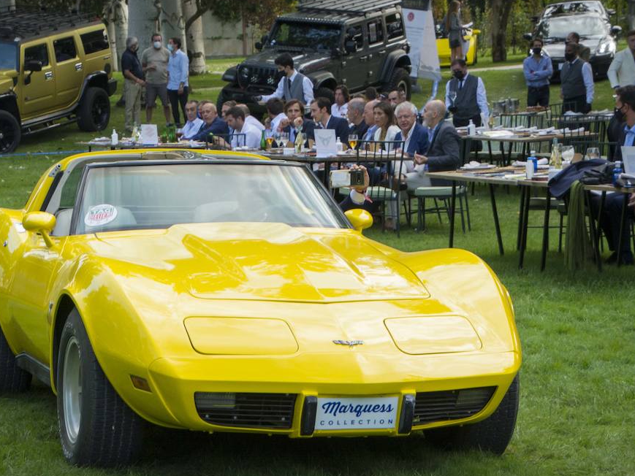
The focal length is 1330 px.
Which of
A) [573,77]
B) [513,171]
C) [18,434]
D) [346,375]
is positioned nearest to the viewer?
[346,375]

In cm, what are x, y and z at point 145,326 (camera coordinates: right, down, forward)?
(-73, 38, 564)

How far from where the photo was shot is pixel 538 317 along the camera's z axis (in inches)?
404

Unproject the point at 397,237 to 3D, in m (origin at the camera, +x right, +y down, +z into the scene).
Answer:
(0.89, 0.00, 14.96)

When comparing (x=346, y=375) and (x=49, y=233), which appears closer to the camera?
(x=346, y=375)

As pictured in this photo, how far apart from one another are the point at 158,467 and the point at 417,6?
19041 mm

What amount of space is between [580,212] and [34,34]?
18.7 metres

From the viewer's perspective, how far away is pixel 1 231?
26.4ft

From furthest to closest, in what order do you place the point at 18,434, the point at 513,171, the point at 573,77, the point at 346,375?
the point at 573,77, the point at 513,171, the point at 18,434, the point at 346,375

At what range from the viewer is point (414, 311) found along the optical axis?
20.0ft

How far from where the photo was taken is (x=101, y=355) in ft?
19.0

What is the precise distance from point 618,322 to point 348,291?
4.42 m

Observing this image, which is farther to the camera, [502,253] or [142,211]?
[502,253]

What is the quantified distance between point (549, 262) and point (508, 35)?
40.4 meters

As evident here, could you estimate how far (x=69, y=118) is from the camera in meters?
29.8

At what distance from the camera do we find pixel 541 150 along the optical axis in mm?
19390

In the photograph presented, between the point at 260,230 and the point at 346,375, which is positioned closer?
the point at 346,375

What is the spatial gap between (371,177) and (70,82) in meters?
14.6

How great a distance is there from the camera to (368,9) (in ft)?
97.5

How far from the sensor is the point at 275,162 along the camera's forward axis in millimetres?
7541

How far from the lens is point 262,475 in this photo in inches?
235

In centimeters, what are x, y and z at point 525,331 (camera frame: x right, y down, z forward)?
(151, 68, 972)

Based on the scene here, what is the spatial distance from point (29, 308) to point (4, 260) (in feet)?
2.55
